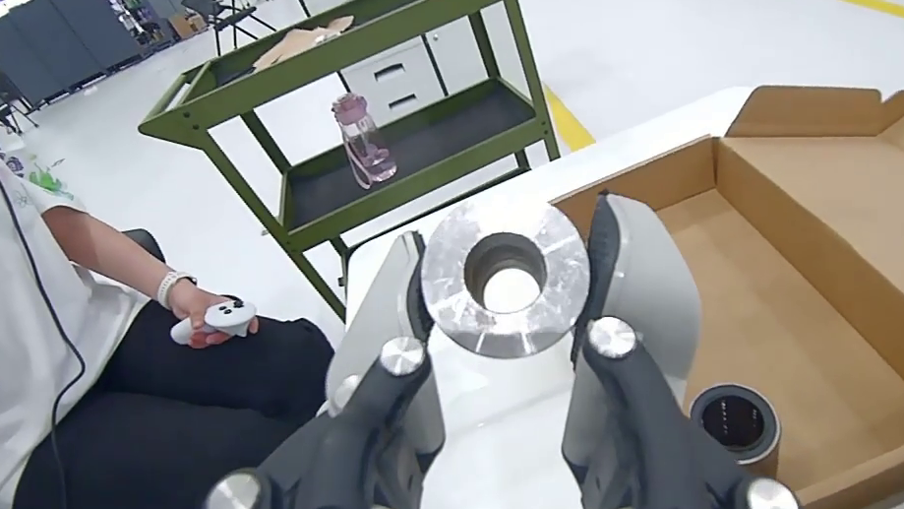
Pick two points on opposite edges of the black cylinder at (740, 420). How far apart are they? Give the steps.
Actual span ≈ 5.2 cm
Edge pixels: (706, 389), (777, 454)
Apparent span = √((777 − 706)² + (454 − 389)²) = 96 px
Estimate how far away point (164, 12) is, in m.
4.903
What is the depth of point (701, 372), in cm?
36.8
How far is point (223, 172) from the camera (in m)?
0.867
